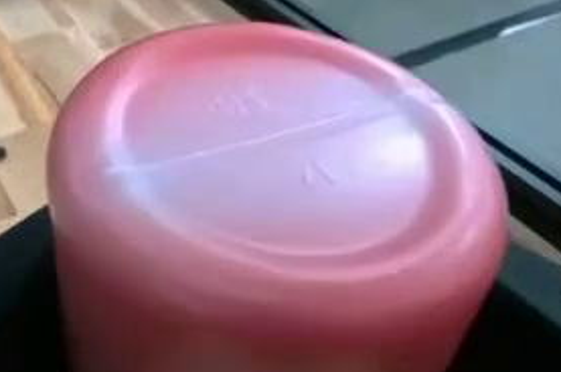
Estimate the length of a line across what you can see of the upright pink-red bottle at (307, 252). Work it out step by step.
Real size ≈ 4.5 cm
Edge pixels: (57, 252), (503, 252)
Size in pixels = 503 − 57 = 446 px
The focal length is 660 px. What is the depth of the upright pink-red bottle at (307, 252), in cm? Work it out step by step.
Distance from the camera = focal length × real size ÷ size in pixels = 660 × 4.5 ÷ 446 = 6.7 cm
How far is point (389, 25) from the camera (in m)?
2.075
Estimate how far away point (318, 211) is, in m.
0.065
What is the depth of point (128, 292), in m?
0.062
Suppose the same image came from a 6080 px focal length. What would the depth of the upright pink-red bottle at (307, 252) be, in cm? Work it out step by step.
Distance from the camera = focal length × real size ÷ size in pixels = 6080 × 4.5 ÷ 446 = 61.3 cm
